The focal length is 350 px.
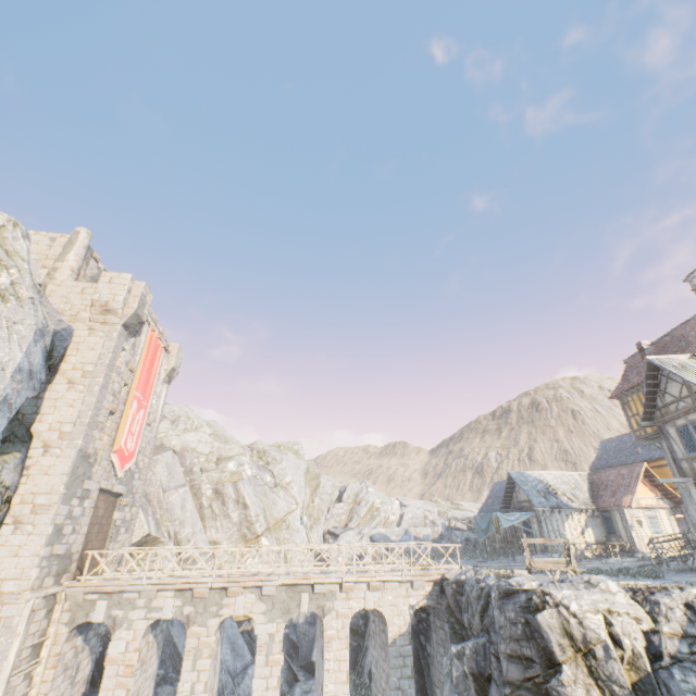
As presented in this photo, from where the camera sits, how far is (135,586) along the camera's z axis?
50.5ft

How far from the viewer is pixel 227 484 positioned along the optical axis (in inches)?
1298

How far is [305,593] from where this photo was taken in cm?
1650

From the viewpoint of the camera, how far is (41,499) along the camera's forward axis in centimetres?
1447

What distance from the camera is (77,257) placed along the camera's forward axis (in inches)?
872

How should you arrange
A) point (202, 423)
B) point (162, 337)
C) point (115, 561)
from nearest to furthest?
1. point (115, 561)
2. point (162, 337)
3. point (202, 423)

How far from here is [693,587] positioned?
10.1 metres

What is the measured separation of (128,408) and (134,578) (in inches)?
331

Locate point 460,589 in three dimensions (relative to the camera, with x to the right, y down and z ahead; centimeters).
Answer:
(517, 1111, 1598)

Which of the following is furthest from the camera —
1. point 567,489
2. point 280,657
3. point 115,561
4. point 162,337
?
point 567,489

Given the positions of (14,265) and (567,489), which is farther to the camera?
(567,489)

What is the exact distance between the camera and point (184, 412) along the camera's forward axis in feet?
122

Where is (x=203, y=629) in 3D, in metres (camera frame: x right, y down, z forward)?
(-6.34, 12.37, 15.31)

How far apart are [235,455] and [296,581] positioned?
23.4 m

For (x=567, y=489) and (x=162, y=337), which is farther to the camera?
(x=567, y=489)

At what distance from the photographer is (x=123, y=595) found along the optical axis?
50.6 feet

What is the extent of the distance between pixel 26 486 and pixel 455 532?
121ft

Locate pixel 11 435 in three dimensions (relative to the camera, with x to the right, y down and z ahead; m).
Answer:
(-13.88, 3.61, 14.35)

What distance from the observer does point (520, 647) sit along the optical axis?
1120 cm

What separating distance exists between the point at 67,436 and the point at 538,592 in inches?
776

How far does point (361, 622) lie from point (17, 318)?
28375mm

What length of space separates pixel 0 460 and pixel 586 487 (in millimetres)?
37931
